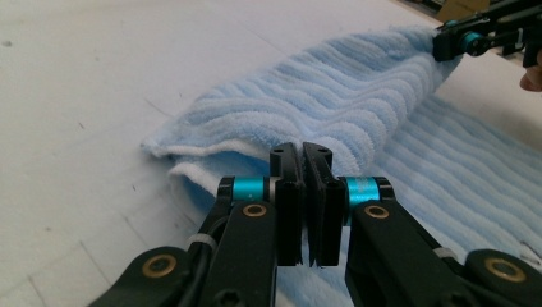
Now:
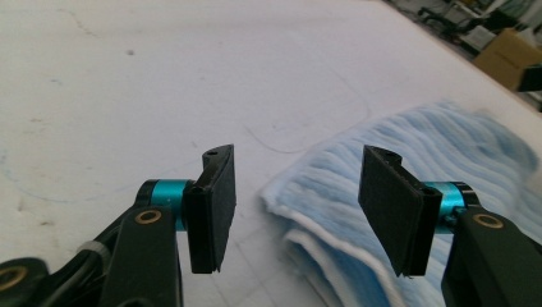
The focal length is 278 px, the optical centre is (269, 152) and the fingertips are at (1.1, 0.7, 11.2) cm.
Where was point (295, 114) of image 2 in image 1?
[207, 80]
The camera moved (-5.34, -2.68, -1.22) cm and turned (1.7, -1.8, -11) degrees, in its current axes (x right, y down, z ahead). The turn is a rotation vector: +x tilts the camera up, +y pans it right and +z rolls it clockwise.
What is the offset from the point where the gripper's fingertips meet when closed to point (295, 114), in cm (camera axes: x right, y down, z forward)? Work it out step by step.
Match in image 1: (207, 80)
Lens distortion: small
With the camera's turn undone = (207, 80) rotated by (-1.7, 1.8, 11) degrees = (230, 80)
Shift in x = 230 - 295 = -65 px
Pixels from centre = 230 - 269 = -39 px
Depth = (focal length * move right - pixels from centre * move ahead) / shift = (278 * (-5.34) - (-39) * (-1.22)) / (-65) = (-1484.52 - 47.58) / (-65) = -1532.1 / (-65) = 23.6 cm
Right of the camera = (x - centre x) * depth / focal length = (295 - 269) * 23.6 / 278 = 2.2 cm
Down from the camera = (y - centre y) * depth / focal length = (114 - 152) * 23.6 / 278 = -3.2 cm
From the fingertips = (right, down, depth) - fingertips = (2.2, -3.2, 23.6) - (1.1, 0.7, 11.2) = (1.1, -3.9, 12.4) cm
Between the fingers? no
